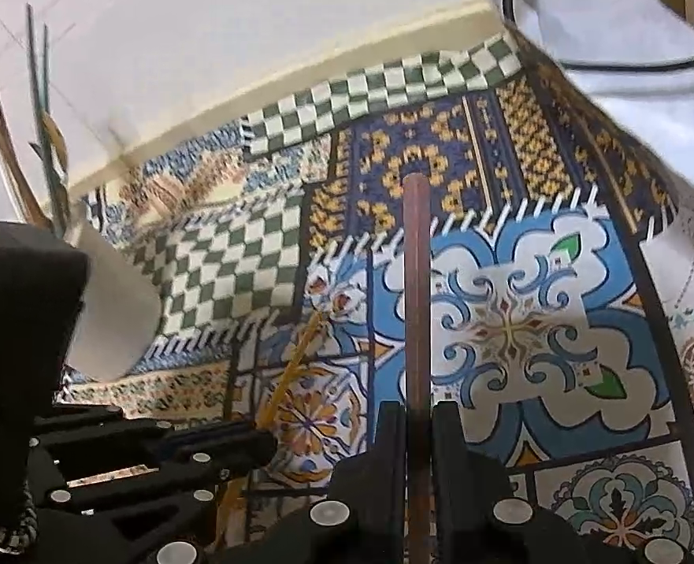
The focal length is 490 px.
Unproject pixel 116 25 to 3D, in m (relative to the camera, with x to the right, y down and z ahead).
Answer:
(-0.194, -0.207, 0.325)

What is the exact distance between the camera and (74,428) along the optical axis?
17.6 centimetres

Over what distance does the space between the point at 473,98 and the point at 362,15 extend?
0.363ft

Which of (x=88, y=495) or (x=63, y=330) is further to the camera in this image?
(x=88, y=495)

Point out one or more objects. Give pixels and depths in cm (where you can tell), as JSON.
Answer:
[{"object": "dark brown chopstick", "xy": [416, 283]}, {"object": "white cup", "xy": [120, 314], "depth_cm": 28.6}, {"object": "yellow chopstick", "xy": [298, 361], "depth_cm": 24.7}]

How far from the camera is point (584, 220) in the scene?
0.226 metres

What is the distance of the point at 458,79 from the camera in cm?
32.9

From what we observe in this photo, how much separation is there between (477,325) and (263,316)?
0.122m

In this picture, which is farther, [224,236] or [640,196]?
[224,236]

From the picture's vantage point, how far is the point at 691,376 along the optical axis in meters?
0.162

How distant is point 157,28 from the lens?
333 millimetres

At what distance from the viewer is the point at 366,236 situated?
277 millimetres

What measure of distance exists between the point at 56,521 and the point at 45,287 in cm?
7.3

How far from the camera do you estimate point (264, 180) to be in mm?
355

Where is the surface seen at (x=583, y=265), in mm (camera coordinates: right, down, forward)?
(112, -8, 213)

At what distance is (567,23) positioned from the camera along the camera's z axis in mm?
250

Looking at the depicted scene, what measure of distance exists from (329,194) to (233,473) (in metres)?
0.190

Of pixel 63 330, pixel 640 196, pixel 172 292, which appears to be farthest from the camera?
pixel 172 292
